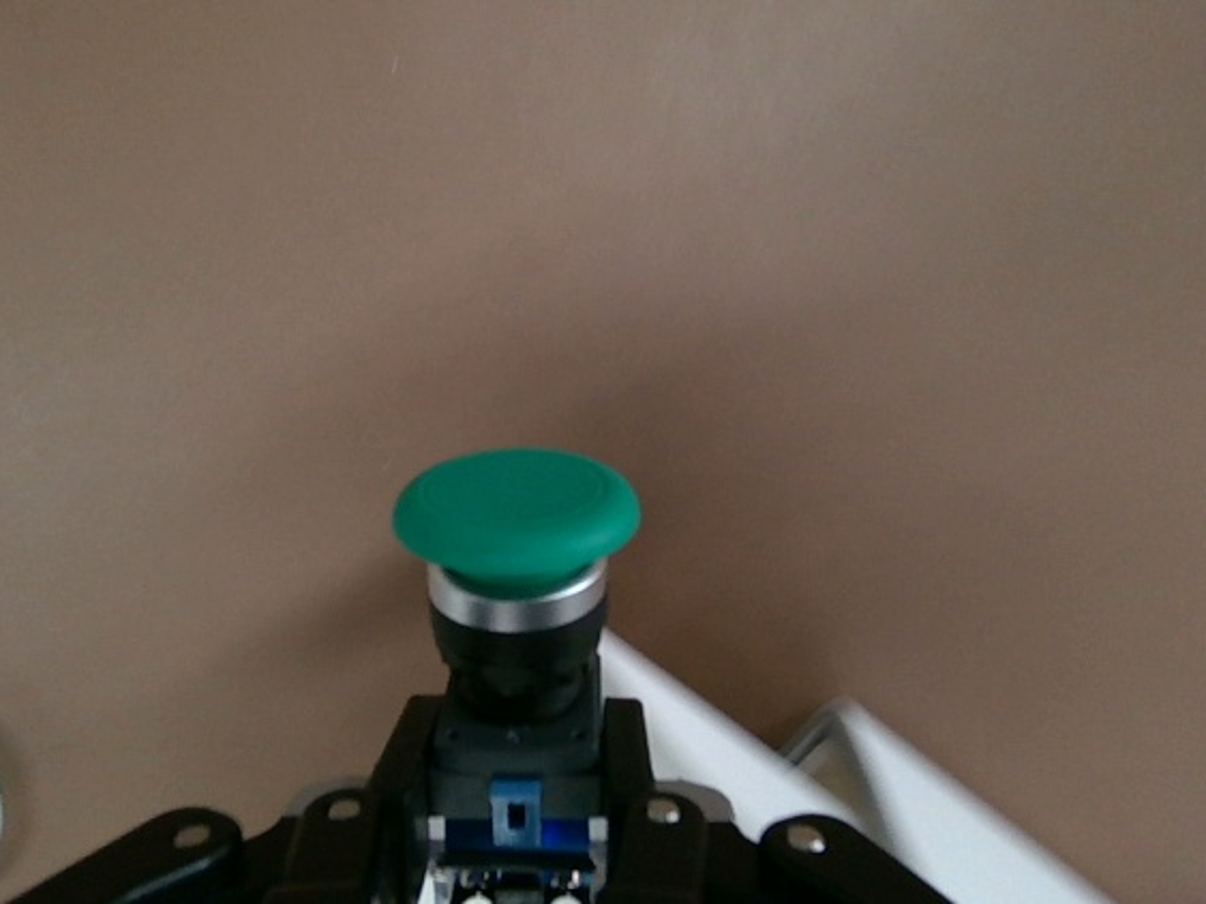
- how wide is the green button, more than 2in?
Options: Yes | No
- No
